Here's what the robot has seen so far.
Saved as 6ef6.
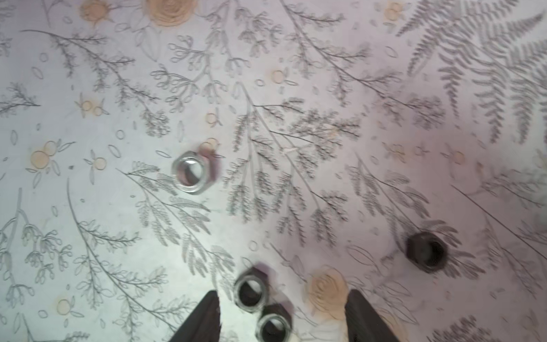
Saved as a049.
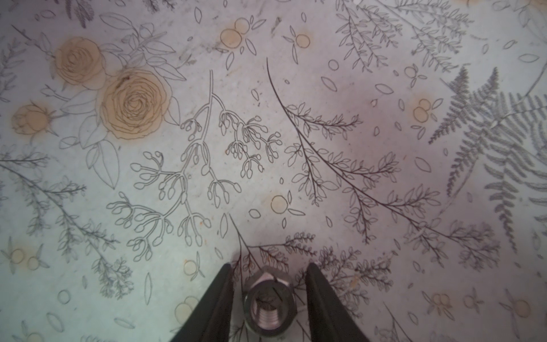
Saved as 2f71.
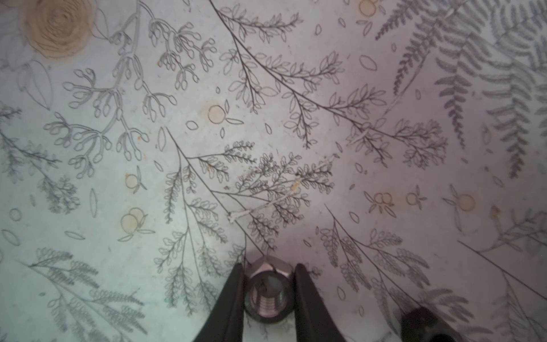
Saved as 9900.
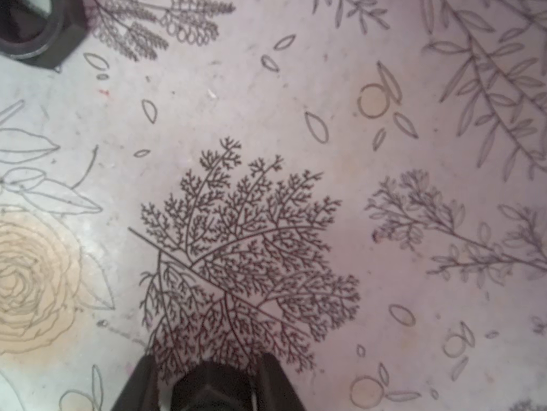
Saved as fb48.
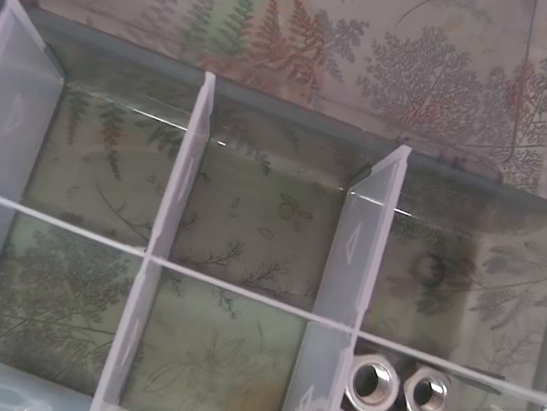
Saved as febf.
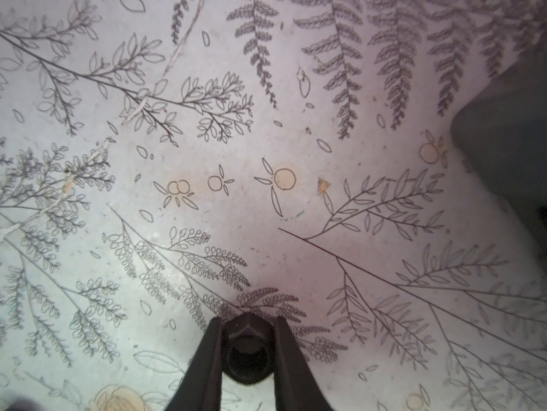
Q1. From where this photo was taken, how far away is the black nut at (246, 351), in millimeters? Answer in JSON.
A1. {"estimate_mm": 94}

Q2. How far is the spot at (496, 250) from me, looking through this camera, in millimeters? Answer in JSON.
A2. {"estimate_mm": 103}

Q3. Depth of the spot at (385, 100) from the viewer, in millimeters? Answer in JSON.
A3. {"estimate_mm": 92}

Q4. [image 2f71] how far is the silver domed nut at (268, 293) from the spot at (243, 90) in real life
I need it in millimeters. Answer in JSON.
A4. {"estimate_mm": 95}

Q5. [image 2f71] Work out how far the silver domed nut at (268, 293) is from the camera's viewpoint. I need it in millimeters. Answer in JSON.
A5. {"estimate_mm": 92}

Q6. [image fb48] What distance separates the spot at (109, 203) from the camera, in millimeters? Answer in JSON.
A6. {"estimate_mm": 186}

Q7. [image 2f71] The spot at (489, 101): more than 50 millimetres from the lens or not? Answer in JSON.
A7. {"estimate": true}

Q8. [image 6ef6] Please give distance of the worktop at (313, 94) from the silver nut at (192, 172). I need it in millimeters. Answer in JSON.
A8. {"estimate_mm": 97}

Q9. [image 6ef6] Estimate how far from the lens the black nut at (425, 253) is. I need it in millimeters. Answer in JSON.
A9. {"estimate_mm": 150}

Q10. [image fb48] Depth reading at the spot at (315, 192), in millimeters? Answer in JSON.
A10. {"estimate_mm": 205}

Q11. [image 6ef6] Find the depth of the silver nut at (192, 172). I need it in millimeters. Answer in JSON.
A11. {"estimate_mm": 154}

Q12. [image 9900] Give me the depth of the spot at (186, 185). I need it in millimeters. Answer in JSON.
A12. {"estimate_mm": 87}

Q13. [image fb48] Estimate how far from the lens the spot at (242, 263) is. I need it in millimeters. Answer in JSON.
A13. {"estimate_mm": 193}

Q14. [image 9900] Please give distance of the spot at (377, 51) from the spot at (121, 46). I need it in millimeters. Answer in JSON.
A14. {"estimate_mm": 59}

